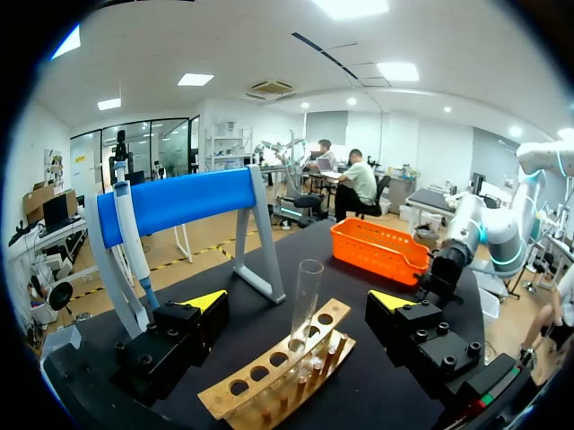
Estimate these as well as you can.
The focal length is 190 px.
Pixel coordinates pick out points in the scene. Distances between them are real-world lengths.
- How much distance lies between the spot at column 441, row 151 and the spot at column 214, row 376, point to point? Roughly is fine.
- 5.5 meters
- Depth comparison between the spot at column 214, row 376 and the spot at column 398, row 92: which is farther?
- The spot at column 398, row 92
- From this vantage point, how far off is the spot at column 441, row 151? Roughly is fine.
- 3.6 meters
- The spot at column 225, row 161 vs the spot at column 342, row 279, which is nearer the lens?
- The spot at column 342, row 279
